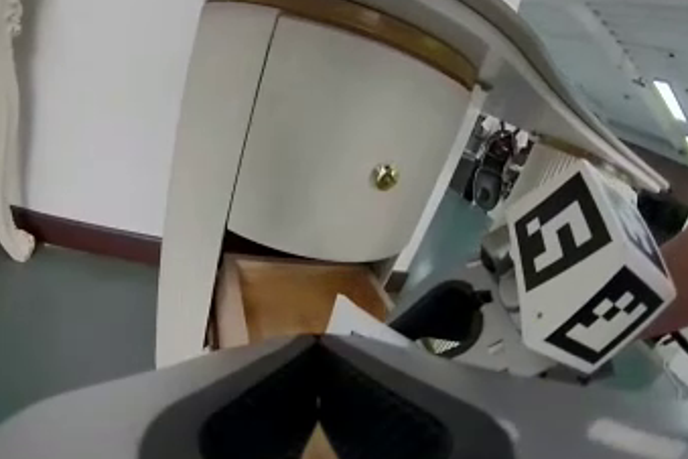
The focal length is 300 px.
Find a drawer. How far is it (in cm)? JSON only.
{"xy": [341, 108], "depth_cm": 26.5}
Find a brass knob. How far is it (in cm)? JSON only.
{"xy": [386, 173], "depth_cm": 28.7}
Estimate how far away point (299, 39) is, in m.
0.25
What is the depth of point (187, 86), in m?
0.33
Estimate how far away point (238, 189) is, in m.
0.31
